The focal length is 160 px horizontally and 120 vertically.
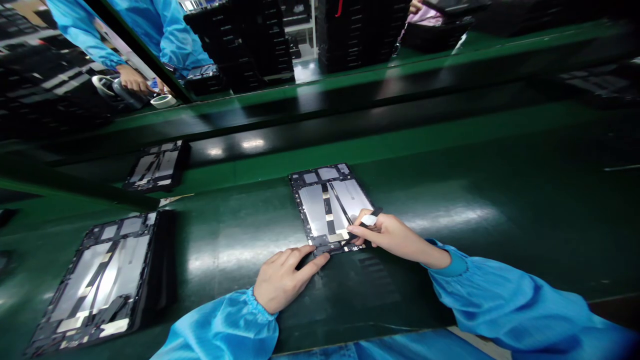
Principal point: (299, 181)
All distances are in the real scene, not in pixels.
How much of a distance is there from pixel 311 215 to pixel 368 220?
11.5cm

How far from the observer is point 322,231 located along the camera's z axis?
30.6 centimetres

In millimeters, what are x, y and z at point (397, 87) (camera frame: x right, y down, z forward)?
(548, -700, 891)

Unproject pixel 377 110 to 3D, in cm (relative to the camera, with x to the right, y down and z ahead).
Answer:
(48.5, -58.5, 99.9)

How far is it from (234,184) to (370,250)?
1.220 ft

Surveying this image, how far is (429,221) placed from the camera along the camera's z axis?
0.319m

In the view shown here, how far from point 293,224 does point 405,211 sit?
0.240 metres

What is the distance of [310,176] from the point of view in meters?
0.388

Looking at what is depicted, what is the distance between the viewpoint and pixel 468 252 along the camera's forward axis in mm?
281

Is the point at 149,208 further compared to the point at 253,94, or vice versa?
the point at 253,94

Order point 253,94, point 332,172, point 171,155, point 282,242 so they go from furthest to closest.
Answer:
point 253,94
point 171,155
point 332,172
point 282,242

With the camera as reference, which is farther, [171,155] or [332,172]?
[171,155]

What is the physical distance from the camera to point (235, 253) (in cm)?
32.3

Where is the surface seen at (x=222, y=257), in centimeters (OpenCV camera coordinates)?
(-15.5, 20.5, 32.2)

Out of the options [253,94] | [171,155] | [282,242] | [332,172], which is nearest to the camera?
[282,242]

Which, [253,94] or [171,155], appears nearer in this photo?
[171,155]

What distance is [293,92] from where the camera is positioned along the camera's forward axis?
760mm

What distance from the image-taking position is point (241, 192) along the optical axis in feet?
1.364

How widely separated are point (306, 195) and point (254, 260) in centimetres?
19.9

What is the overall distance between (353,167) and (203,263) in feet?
1.449

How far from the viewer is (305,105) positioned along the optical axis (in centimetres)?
89.3

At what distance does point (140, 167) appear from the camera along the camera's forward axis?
1.641 ft

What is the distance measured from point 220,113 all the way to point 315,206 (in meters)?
0.816
